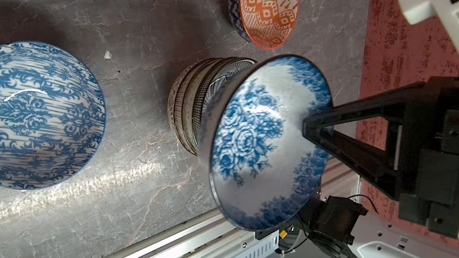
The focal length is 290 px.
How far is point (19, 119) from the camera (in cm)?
27.6
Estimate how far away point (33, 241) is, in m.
0.312
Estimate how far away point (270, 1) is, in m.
0.427
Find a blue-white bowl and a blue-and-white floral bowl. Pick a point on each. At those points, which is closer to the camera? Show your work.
Blue-white bowl: at (27, 108), depth: about 28.0 cm
Blue-and-white floral bowl: at (264, 163), depth: about 25.0 cm
Comparison: 25.0 < 28.0
Closer to the camera: blue-and-white floral bowl
